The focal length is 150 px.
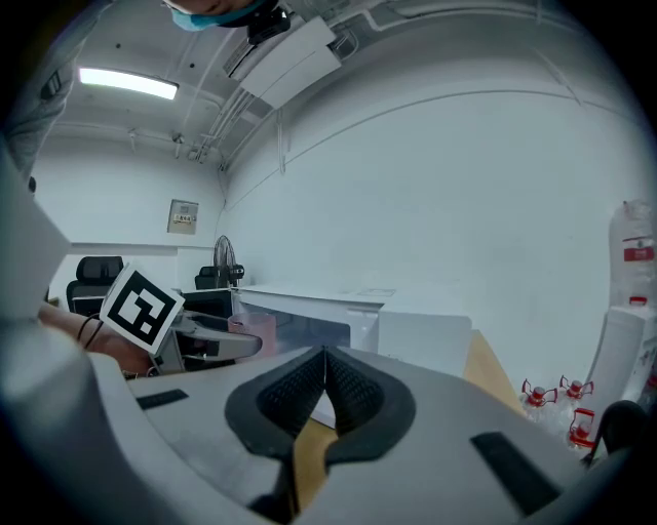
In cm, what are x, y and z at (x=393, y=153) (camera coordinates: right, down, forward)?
(39.9, -69.3, 78.6)

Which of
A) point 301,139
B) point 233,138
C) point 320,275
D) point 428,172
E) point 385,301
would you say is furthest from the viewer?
point 233,138

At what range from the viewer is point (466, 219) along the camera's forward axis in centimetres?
58.7

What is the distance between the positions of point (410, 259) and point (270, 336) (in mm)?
763

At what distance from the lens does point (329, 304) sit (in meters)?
0.197

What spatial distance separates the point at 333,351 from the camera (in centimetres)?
9.9

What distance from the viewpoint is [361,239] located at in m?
0.927

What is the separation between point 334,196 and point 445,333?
3.578 ft

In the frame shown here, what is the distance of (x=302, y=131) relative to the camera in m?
1.262

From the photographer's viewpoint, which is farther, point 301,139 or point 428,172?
point 301,139

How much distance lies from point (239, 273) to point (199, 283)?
3.667ft

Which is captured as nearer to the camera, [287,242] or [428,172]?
[428,172]

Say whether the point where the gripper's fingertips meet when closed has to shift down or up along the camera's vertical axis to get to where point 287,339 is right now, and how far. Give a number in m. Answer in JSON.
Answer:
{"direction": "down", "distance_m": 0.190}

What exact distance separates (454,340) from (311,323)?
488 mm

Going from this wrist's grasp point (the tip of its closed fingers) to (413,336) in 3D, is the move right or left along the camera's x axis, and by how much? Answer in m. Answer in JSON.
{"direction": "right", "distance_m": 0.080}

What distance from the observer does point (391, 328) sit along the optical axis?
0.128 meters

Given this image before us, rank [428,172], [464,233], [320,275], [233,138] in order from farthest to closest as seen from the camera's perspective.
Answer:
[233,138] → [320,275] → [428,172] → [464,233]

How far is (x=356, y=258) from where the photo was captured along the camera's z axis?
0.946m

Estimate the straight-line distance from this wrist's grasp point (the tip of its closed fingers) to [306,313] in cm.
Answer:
11.6

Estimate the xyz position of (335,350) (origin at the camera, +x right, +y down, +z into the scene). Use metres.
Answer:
(0.005, 0.059, 0.100)

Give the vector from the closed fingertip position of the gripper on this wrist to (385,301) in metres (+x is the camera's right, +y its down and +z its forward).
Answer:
(0.070, -0.013, 0.058)

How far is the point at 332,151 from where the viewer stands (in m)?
1.051

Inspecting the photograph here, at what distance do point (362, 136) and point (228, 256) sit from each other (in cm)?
151.6

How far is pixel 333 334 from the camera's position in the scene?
511 mm

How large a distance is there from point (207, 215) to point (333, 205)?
2.374 meters

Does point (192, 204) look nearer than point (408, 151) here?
No

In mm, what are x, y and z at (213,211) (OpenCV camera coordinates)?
(-1978, -930, 2213)
